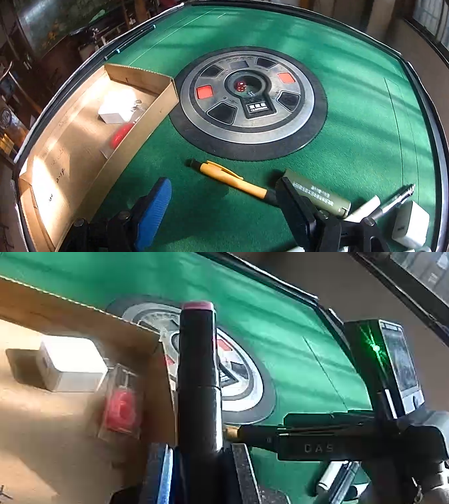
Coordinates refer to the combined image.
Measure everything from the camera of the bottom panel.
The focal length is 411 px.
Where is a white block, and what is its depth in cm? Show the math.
Position in the image: (72, 363)
Endpoints: (35, 362), (106, 366)
Apparent size = √((106 - 35)² + (366 - 362)²) = 71 px
Actual size ≈ 6.0 cm
Distance = focal length · actual size / apparent size = 411 · 6.0 / 71 = 34.7 cm
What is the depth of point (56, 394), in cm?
31.5
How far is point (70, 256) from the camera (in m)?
0.541
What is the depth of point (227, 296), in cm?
71.8
